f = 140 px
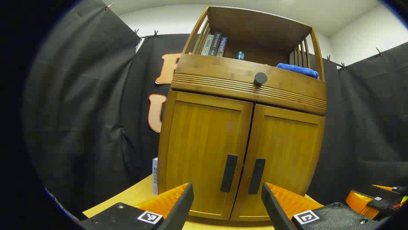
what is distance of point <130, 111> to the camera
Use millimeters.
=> 1069
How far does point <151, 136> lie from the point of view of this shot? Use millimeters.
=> 1078
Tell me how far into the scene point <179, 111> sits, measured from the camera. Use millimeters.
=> 440
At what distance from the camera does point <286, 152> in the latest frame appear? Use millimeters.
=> 371
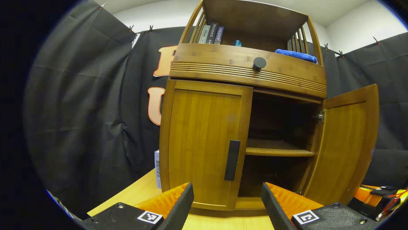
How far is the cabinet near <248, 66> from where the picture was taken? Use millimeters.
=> 405
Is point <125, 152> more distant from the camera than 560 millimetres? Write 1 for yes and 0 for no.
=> 1
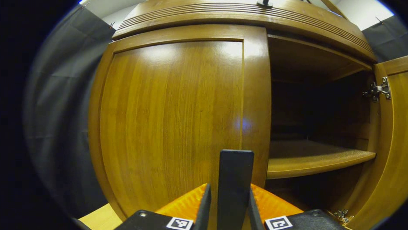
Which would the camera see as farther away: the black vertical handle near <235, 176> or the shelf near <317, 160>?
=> shelf
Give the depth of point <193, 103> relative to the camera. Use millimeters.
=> 156
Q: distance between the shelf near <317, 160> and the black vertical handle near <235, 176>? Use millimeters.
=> 184
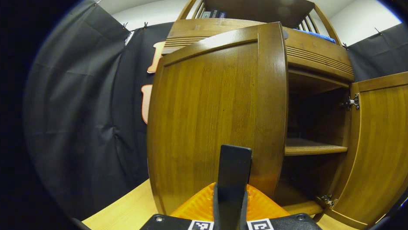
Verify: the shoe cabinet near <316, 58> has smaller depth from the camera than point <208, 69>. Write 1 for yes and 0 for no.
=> 0
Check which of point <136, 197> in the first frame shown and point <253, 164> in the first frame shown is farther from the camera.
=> point <136, 197> in the first frame shown
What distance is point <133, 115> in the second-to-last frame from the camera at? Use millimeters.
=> 168
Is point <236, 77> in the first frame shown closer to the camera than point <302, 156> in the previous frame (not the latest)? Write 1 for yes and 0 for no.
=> 0
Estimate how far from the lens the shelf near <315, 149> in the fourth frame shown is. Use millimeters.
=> 273
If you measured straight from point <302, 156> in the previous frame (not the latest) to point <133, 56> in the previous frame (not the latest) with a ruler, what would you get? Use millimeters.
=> 356
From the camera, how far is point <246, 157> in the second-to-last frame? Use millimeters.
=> 108
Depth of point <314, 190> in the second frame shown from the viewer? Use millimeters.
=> 310
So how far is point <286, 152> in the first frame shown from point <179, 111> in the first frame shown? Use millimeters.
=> 374
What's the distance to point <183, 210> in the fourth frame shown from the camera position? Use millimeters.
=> 79
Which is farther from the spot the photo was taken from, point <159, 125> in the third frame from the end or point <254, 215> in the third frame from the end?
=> point <159, 125> in the third frame from the end
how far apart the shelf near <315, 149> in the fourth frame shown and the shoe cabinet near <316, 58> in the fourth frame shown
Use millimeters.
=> 283
